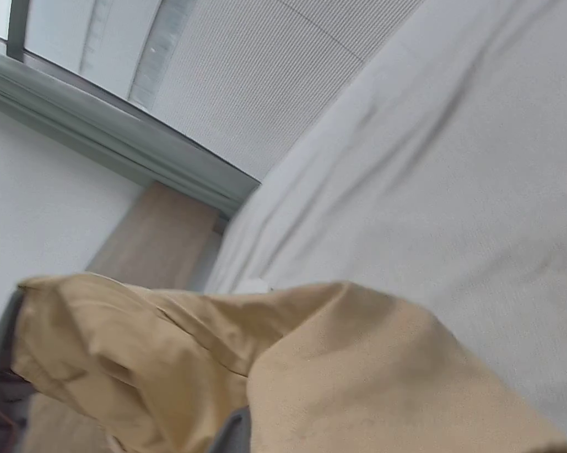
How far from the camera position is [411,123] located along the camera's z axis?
1.449ft

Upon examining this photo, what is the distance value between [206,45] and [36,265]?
3.739ft

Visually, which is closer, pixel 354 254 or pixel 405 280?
pixel 405 280

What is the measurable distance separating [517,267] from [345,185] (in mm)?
366

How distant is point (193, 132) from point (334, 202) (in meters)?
1.068

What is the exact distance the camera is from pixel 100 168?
134.2 cm

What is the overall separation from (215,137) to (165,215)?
0.451m

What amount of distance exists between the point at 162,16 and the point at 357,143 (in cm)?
107.2

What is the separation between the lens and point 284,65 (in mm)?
1113

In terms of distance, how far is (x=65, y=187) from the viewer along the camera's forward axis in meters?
1.147

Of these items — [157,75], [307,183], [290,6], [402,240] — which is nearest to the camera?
[402,240]

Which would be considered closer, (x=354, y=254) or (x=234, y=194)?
(x=354, y=254)

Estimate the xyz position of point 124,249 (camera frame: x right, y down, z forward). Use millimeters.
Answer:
(-663, 86, 1084)

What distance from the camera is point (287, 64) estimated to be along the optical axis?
1110mm

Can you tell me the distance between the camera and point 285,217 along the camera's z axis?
0.749 meters

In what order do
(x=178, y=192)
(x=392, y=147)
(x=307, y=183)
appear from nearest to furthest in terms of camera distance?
(x=392, y=147)
(x=307, y=183)
(x=178, y=192)

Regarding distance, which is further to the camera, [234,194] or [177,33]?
[234,194]

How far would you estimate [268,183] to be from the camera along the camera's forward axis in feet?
3.982

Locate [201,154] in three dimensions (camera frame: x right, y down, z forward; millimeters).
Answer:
(-385, -349, 1318)

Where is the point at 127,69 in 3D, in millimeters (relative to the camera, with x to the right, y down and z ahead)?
(-736, -783, 1185)

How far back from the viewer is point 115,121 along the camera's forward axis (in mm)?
1166

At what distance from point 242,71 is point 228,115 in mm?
218

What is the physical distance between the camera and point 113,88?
1249 millimetres
